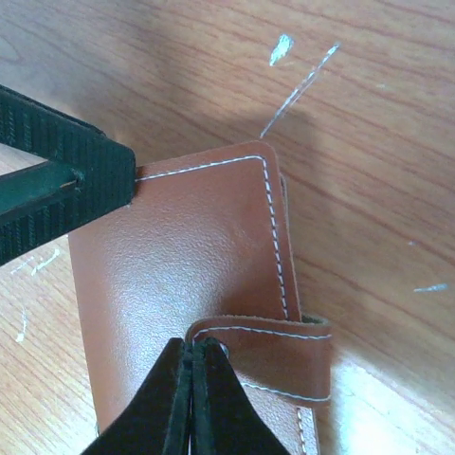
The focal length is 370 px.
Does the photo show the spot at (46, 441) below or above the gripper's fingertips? below
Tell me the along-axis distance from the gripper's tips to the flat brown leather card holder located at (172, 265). 1.7 centimeters
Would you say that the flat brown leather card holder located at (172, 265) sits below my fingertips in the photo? no
